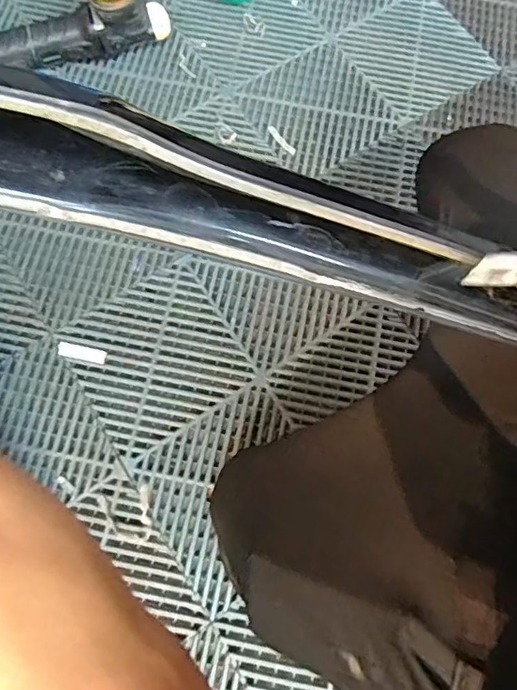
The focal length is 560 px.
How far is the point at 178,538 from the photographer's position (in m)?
0.696

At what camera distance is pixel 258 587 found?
20.10 inches

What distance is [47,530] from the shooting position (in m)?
0.228

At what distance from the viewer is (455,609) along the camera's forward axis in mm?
416

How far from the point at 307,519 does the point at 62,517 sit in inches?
11.69

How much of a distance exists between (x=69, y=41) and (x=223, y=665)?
82.9cm

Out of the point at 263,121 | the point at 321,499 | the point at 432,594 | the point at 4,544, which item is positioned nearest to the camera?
the point at 4,544

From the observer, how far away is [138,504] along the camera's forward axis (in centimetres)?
69.5

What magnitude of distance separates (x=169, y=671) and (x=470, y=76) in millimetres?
899

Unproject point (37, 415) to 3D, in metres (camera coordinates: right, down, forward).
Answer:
(-0.275, 0.084, 0.726)

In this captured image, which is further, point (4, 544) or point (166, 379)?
point (166, 379)

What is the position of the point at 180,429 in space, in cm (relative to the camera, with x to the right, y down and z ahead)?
(-9.6, 10.2, 71.9)

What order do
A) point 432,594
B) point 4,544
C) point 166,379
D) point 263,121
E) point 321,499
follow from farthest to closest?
point 263,121 → point 166,379 → point 321,499 → point 432,594 → point 4,544

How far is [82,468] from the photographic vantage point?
70.6 cm

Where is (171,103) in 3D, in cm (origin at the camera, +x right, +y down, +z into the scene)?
(-13.1, -36.6, 81.8)

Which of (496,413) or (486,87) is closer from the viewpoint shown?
(496,413)

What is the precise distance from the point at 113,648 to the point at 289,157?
0.709 meters

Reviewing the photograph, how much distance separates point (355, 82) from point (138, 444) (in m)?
0.618

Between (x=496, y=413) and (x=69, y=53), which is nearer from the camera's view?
(x=496, y=413)

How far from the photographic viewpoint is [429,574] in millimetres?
434

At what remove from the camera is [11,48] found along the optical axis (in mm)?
773

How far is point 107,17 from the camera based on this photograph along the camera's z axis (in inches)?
29.94

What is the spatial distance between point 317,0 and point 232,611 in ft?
2.923
